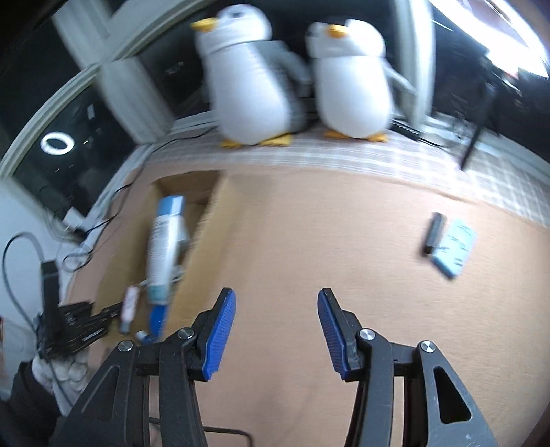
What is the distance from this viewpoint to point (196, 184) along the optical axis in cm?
29.8

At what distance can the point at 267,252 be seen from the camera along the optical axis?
10.17 inches

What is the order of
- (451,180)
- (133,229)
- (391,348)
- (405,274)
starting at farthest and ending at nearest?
(133,229)
(451,180)
(405,274)
(391,348)

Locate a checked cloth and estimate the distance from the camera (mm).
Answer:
(344, 154), 305 mm

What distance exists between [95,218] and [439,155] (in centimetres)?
77.2

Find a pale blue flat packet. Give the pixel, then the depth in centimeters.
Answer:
(455, 251), 18.0 centimeters

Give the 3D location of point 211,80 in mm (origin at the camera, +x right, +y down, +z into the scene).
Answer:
(-115, -281, 287)

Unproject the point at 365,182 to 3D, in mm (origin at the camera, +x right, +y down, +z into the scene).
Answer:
(124, -78, 267)

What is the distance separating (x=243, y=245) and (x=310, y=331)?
5.35 inches

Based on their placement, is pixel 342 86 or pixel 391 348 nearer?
pixel 391 348

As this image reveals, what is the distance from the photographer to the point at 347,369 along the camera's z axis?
0.060 metres

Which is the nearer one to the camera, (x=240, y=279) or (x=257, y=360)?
(x=257, y=360)

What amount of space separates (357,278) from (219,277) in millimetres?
167

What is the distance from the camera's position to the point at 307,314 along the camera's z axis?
0.689 feet

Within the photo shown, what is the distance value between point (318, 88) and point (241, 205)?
0.734ft

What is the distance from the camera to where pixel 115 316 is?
0.236 meters

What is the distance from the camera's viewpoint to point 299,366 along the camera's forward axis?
0.186 m

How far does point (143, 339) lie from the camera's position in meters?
0.221

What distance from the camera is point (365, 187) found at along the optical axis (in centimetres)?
26.3
